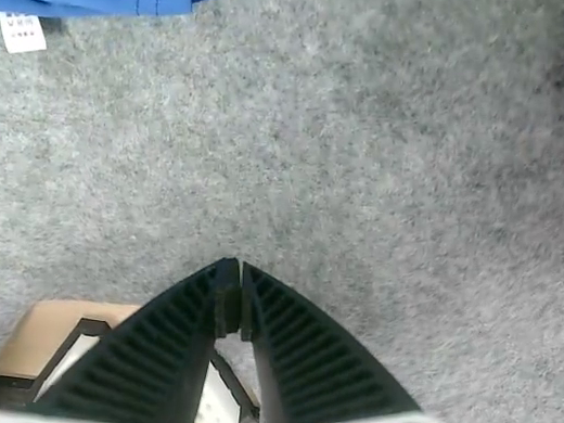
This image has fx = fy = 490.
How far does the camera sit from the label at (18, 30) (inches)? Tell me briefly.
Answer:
Maybe 7.0 in.
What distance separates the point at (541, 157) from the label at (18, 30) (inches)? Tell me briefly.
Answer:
Roughly 8.0 in.
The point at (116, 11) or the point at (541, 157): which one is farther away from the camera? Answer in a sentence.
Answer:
I think the point at (541, 157).
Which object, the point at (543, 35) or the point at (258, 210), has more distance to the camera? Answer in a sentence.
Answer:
It would be the point at (258, 210).
